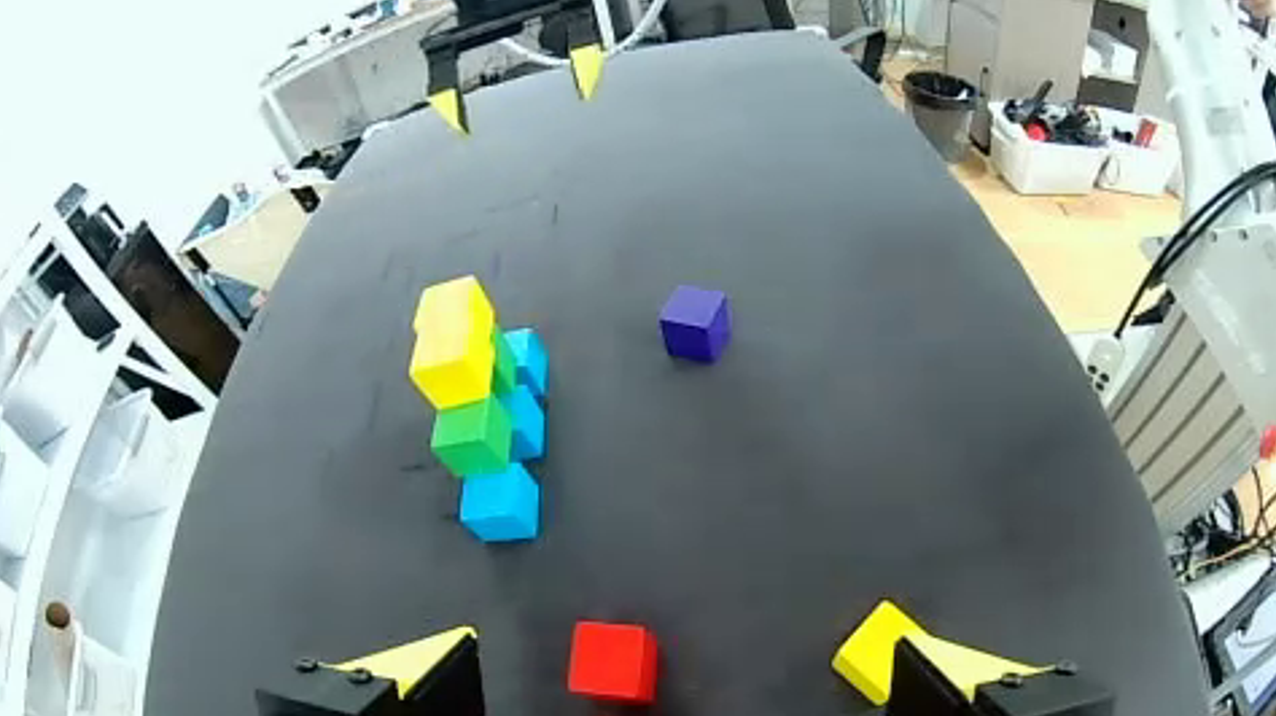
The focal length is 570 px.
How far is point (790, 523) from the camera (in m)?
0.271
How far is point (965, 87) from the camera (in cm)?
152.9
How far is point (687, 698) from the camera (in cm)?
23.2
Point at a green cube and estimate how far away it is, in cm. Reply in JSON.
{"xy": [475, 434], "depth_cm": 25.1}
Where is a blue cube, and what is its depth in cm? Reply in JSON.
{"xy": [499, 502], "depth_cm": 26.5}
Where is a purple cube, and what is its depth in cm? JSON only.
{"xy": [695, 313], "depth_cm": 31.3}
